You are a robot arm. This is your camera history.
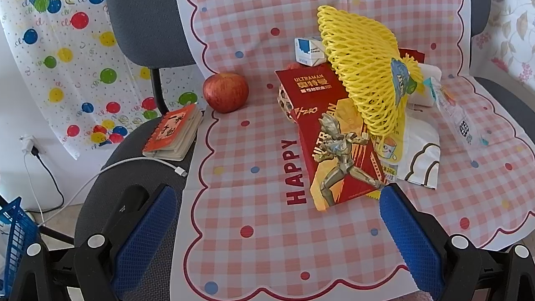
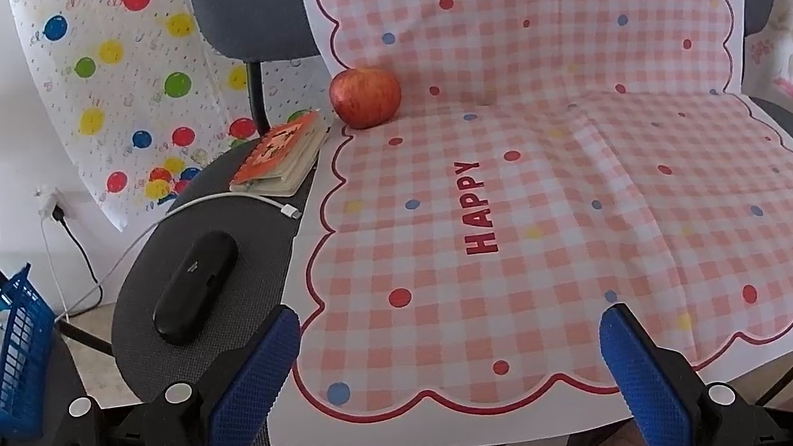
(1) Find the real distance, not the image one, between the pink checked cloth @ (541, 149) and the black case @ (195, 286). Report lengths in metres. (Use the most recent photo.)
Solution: Approximately 0.32 m
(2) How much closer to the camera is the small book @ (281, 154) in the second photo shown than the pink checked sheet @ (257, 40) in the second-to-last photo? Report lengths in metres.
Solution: 0.06 m
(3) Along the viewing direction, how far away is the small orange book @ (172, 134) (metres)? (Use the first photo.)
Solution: Approximately 0.38 m
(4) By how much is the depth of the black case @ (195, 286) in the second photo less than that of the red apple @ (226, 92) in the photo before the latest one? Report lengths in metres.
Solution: 0.18 m
